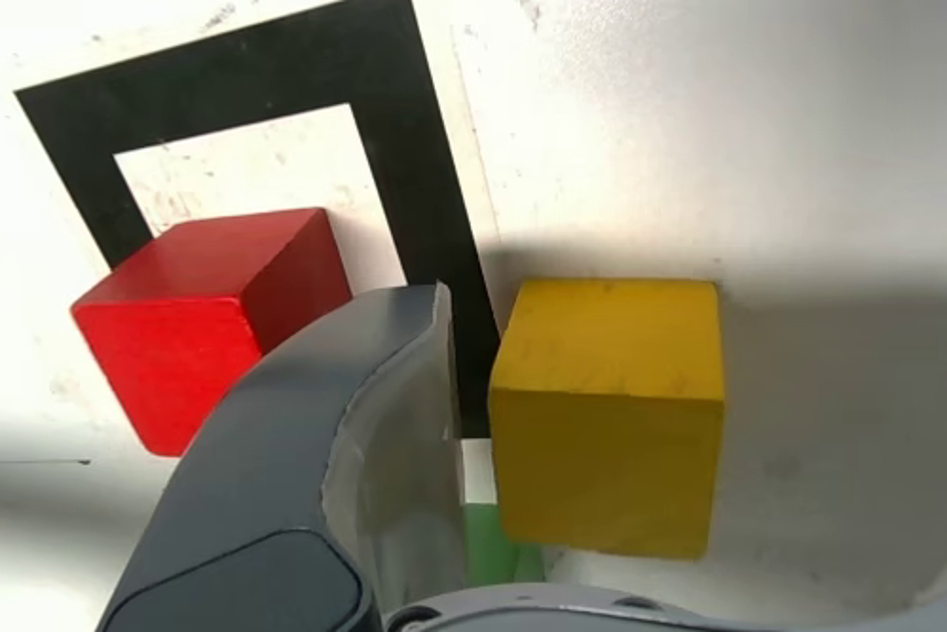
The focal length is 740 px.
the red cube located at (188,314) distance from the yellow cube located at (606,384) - 3.0 in.
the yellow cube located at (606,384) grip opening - 1.5 in.
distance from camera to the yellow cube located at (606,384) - 4.9 in.
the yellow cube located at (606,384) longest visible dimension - 2.1 in.
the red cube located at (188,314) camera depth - 5.4 in.
